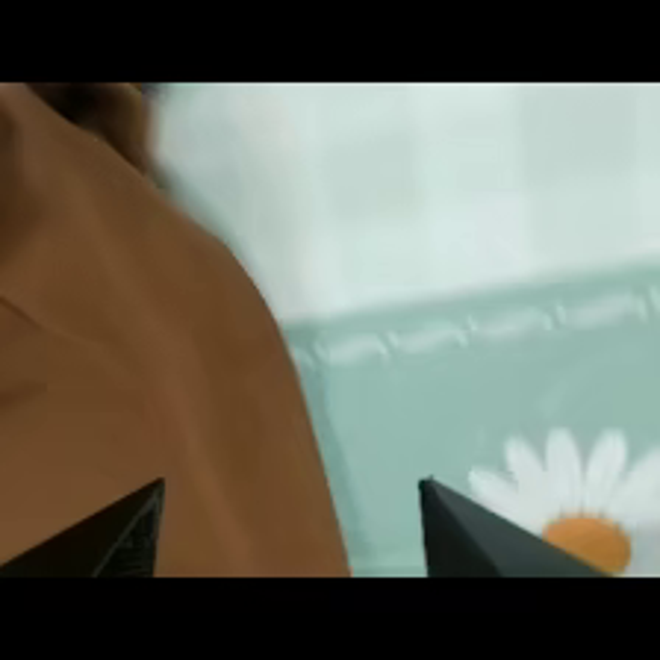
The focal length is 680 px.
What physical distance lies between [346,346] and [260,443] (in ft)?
0.202

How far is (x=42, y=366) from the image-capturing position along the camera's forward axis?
0.338 metres

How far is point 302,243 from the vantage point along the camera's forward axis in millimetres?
314

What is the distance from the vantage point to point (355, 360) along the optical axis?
32.2 centimetres

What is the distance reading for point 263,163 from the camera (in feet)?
1.010

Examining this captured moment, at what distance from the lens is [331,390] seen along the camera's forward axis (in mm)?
329

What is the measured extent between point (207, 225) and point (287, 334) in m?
0.065

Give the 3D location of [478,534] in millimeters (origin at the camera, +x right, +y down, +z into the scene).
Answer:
(44, 38, 154)

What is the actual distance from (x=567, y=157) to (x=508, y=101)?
0.033 meters

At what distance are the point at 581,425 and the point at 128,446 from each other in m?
0.216

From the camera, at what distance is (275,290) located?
12.78 inches

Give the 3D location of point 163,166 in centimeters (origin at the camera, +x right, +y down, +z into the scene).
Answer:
(-5.9, -9.6, 32.2)

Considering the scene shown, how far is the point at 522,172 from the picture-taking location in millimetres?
278

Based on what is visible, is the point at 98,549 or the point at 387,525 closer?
the point at 98,549

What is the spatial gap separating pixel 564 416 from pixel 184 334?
0.174 m

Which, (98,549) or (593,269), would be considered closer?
(98,549)

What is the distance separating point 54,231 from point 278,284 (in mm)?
104

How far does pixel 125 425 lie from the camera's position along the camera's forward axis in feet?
1.113

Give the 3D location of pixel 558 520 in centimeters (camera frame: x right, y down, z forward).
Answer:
(12.7, 7.2, 31.6)

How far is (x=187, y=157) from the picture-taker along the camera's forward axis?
1.042 feet

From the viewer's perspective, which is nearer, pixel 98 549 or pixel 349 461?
pixel 98 549
